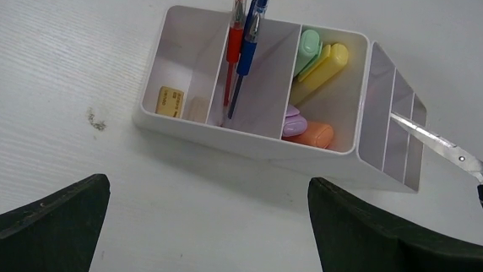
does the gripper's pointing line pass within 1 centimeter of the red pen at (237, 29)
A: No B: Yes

A

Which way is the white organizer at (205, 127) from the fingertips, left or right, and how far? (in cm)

0.5 centimeters left

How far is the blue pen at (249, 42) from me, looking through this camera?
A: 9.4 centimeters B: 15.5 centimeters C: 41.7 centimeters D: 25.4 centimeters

D

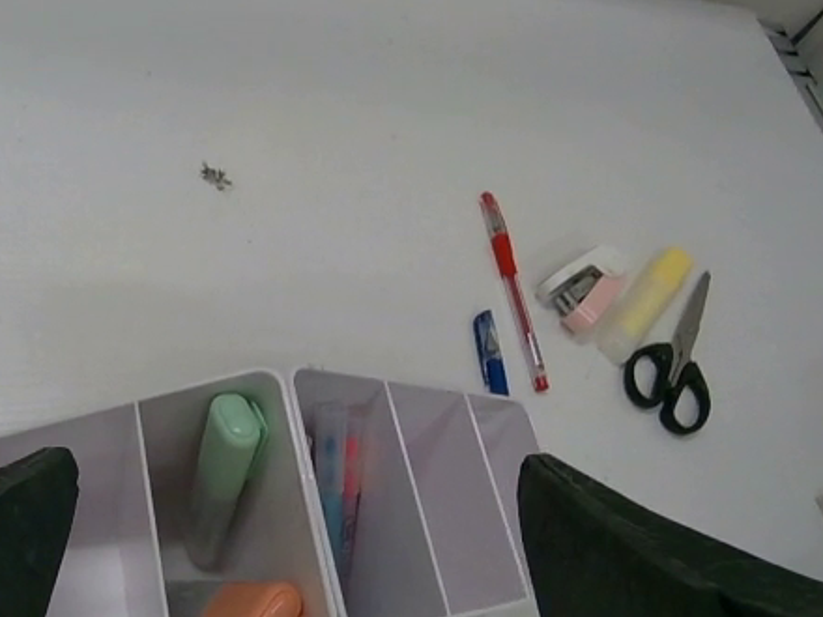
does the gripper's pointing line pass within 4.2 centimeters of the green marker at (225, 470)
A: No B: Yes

A

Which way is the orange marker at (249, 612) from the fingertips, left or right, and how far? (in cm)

1.7 centimeters left

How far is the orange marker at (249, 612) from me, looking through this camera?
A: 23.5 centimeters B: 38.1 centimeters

A

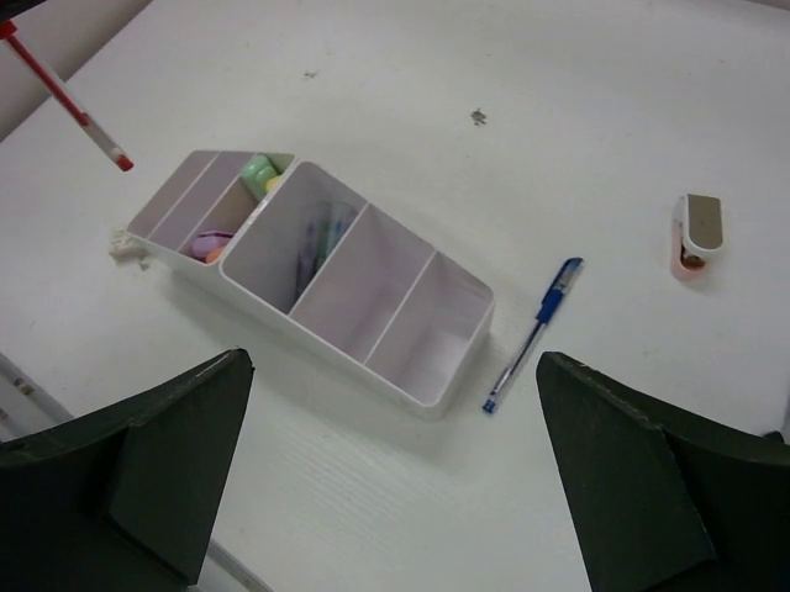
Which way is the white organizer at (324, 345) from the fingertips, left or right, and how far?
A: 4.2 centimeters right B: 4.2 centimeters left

B

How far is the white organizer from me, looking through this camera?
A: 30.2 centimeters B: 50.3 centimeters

A

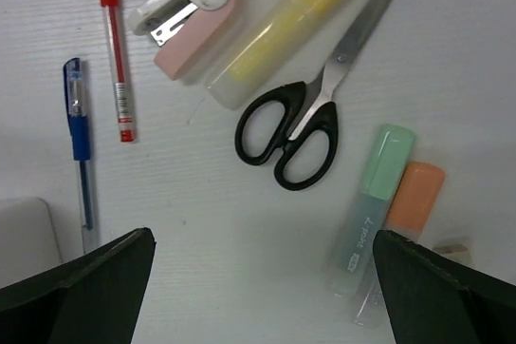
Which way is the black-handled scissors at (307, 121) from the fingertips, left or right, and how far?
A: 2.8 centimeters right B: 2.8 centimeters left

A

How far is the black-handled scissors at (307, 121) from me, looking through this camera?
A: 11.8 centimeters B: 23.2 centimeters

B

